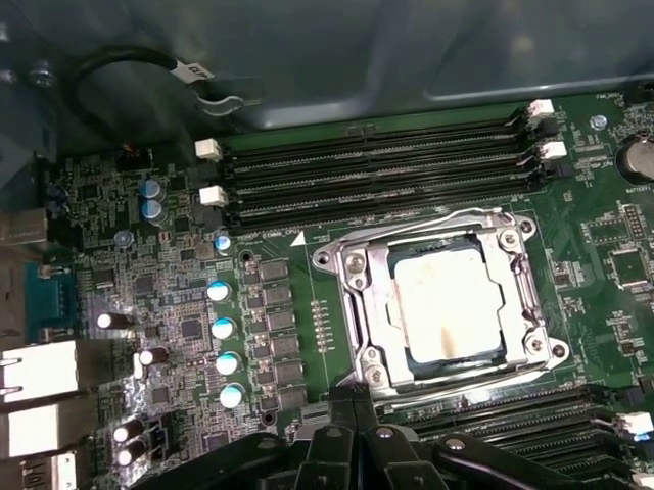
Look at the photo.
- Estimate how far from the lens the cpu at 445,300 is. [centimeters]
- 16.7 centimetres
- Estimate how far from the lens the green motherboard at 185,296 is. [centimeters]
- 16.8 centimetres
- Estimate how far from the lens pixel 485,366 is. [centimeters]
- 16.6 centimetres
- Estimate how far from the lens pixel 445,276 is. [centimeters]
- 16.9 centimetres
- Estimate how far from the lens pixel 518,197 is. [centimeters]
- 18.8 centimetres
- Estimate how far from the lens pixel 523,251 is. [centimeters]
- 17.7 centimetres
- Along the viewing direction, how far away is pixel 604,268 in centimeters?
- 18.4 centimetres
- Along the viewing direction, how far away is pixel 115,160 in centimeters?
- 17.8 centimetres
